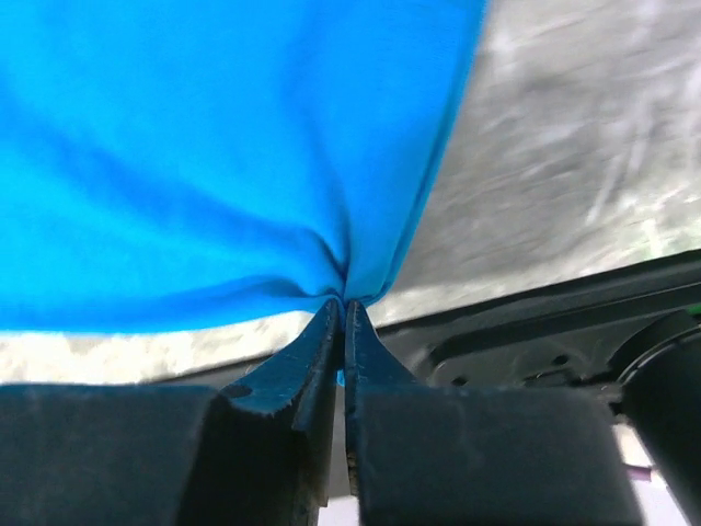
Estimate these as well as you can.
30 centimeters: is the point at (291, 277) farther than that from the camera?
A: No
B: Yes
A

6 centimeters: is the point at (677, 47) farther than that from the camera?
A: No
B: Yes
B

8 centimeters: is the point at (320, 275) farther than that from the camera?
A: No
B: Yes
B

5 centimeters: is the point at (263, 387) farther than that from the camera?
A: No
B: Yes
B

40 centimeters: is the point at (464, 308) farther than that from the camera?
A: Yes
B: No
B

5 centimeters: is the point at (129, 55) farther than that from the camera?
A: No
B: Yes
B

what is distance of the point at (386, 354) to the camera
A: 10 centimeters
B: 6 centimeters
A

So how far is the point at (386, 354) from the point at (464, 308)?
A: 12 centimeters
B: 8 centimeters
B

